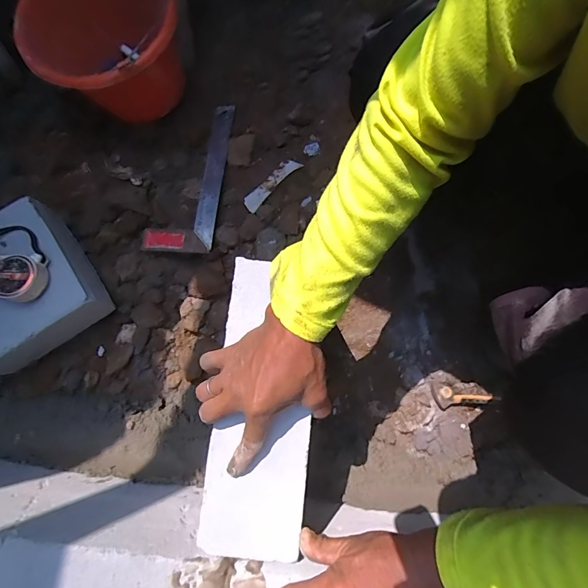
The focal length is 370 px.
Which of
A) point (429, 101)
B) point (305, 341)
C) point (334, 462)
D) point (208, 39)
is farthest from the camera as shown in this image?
point (208, 39)

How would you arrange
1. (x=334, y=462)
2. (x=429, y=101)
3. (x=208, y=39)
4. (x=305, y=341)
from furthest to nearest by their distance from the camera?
(x=208, y=39), (x=334, y=462), (x=305, y=341), (x=429, y=101)

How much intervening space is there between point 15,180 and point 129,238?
0.23m

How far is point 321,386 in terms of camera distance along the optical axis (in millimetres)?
351

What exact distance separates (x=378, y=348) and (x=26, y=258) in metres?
0.55

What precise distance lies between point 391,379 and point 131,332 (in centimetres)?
44.9

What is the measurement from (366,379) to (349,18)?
0.69 meters

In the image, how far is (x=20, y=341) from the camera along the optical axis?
55.0cm

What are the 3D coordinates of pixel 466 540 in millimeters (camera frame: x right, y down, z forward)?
(137, 193, 299)

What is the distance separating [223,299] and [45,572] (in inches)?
15.19

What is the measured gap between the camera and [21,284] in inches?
20.53

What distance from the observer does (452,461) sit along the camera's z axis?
0.57 metres

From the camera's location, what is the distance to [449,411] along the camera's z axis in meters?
0.61

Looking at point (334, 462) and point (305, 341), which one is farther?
point (334, 462)

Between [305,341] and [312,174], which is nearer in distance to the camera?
[305,341]

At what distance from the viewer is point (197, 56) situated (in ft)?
2.29

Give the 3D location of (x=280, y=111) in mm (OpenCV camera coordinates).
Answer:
(-27, -363, 705)

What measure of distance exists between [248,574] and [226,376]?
0.589 ft

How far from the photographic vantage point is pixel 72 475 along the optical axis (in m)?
0.53

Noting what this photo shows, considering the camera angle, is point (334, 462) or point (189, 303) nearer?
point (334, 462)

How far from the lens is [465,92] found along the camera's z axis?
23.8cm

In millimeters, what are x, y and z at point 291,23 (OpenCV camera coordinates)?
(-4, -556, 717)

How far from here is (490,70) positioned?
0.22 metres
